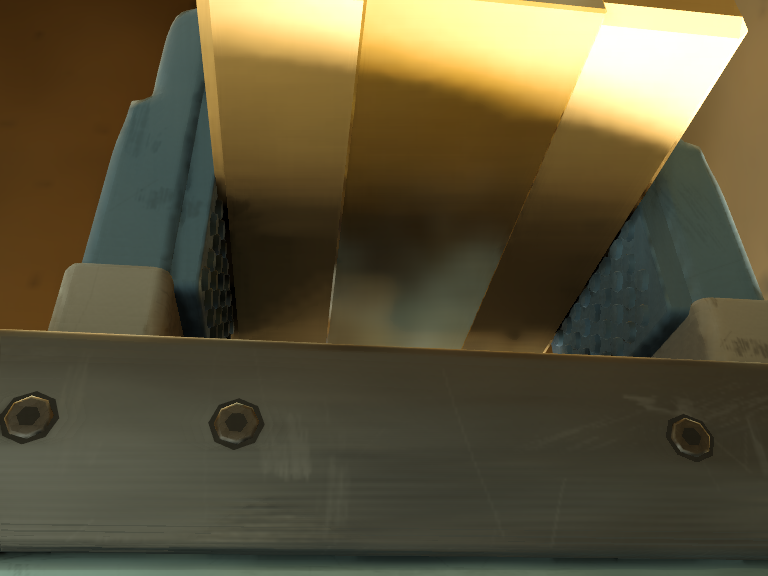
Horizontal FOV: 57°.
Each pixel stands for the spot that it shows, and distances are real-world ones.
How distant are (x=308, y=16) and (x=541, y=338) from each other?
0.237ft

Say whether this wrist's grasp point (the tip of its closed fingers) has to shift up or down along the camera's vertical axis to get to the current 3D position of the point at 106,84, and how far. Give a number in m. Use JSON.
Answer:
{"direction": "up", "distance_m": 0.086}

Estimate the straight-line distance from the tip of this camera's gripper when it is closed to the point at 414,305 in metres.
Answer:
0.04

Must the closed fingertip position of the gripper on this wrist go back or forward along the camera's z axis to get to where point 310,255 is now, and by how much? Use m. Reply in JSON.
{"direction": "back", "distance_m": 0.026}

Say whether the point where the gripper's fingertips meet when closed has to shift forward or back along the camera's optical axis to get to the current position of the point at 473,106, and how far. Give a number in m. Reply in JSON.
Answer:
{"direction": "back", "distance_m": 0.049}

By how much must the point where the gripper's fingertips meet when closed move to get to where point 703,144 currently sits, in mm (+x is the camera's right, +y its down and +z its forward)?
(132, -30, 172)

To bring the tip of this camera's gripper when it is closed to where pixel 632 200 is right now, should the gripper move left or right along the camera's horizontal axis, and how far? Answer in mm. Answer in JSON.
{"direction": "right", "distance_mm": 29}

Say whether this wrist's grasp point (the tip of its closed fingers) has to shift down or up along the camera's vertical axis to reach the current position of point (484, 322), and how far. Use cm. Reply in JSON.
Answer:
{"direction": "down", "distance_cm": 3.7}

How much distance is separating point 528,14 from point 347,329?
62 mm

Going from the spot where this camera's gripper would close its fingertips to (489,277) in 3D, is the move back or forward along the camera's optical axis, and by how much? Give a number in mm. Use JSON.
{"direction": "back", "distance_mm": 22}

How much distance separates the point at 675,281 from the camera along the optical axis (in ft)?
0.29

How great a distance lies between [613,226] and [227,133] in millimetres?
53

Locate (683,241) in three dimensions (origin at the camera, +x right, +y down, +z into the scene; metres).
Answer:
(0.039, -0.006, 0.091)

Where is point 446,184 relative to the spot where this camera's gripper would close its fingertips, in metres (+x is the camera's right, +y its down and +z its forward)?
(0.004, 0.018, -0.039)

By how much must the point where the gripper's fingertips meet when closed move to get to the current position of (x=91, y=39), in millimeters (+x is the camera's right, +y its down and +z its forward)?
(-179, -118, 295)

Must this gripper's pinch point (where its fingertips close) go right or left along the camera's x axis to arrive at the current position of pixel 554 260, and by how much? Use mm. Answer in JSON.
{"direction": "right", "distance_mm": 21}

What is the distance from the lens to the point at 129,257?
80mm

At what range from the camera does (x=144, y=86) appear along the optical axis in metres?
0.41

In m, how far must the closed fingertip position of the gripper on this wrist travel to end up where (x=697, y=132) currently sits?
0.22

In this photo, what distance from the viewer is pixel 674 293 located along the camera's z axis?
8.8cm
